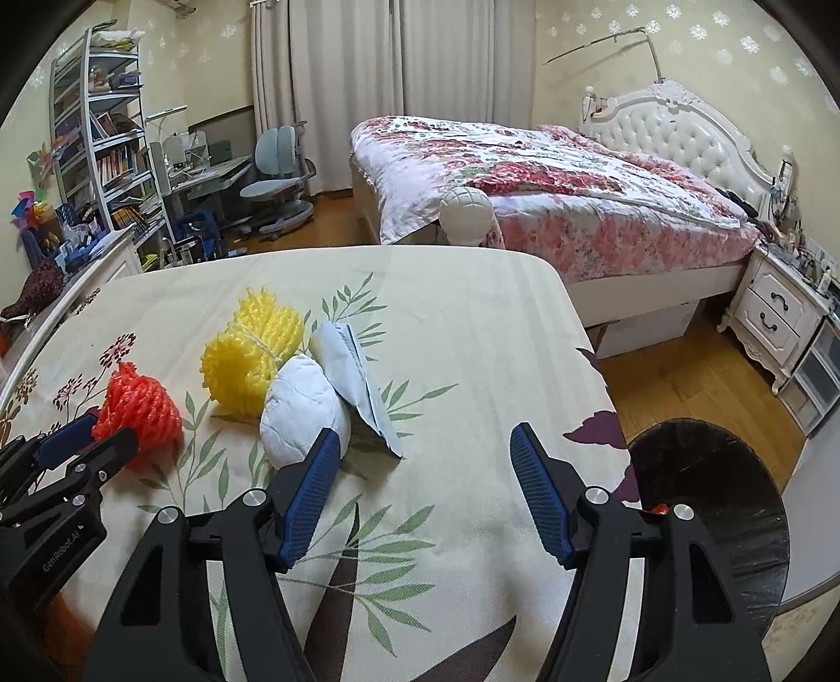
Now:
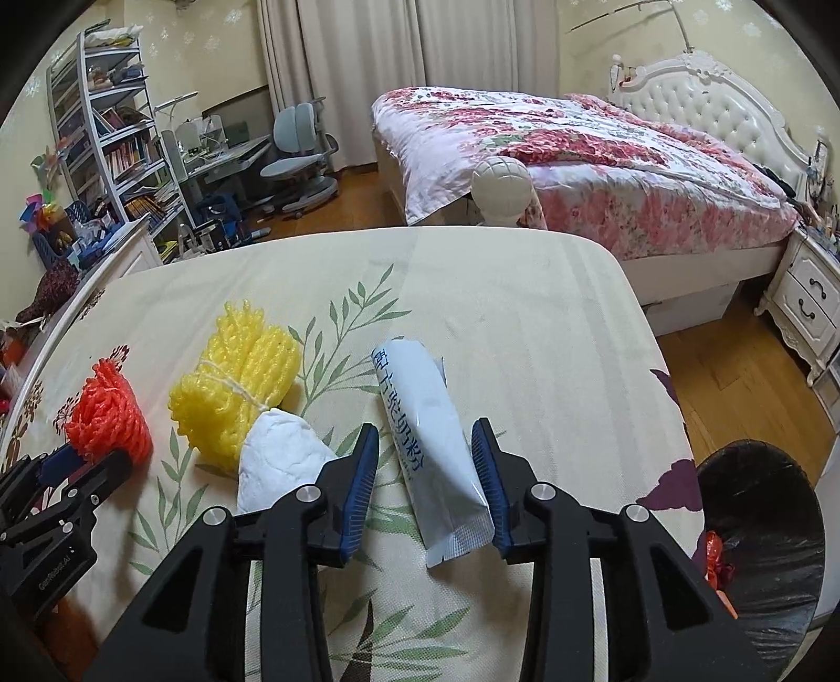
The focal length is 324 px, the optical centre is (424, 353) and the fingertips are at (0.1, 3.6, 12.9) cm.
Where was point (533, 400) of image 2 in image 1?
[478, 363]
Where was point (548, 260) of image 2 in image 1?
[497, 270]
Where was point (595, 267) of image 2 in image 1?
[535, 275]
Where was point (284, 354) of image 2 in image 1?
[293, 325]
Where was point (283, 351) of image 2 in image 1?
[292, 323]
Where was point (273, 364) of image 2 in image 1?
[285, 330]
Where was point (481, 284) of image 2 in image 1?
[441, 288]
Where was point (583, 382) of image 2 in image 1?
[517, 355]
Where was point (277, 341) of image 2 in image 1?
[288, 315]
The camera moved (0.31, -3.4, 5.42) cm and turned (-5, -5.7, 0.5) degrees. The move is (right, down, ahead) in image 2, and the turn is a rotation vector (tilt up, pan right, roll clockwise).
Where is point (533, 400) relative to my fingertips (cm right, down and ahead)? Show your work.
Match in image 1: (478, 363)
Lens distortion: small
With the camera's turn undone = (478, 363) rotated by (5, 5.7, -0.5) degrees = (512, 334)
Disparity in y = 334 - 400 = -66 px
Pixels from centre = 334 - 353 = -19 px
Depth = (focal length * move down - pixels from centre * move ahead) / disparity = (324 * (-3.4) - (-19) * 5.42) / (-66) = (-1101.6 - (-102.98)) / (-66) = -998.62 / (-66) = 15.1 cm
Right of the camera ≈ 5.4 cm
Down from the camera ≈ 2.3 cm
From the fingertips = (right, down, depth) - fingertips = (5.4, 2.3, 15.1) - (0.1, 3.6, 12.9) = (5.3, -1.3, 2.2) cm
If I closed now, would that point be between the fingertips? no
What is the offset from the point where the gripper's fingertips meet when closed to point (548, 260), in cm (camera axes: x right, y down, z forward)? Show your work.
Match in image 1: (497, 270)
Lens distortion: too large to triangulate
Estimated depth ≈ 22.6 cm
Right of the camera ≈ 9.5 cm
Down from the camera ≈ -7.0 cm
From the fingertips = (right, down, depth) - fingertips = (9.5, -7.0, 22.6) - (0.1, 3.6, 12.9) = (9.4, -10.6, 9.7) cm
If I closed now, would that point be between the fingertips? no
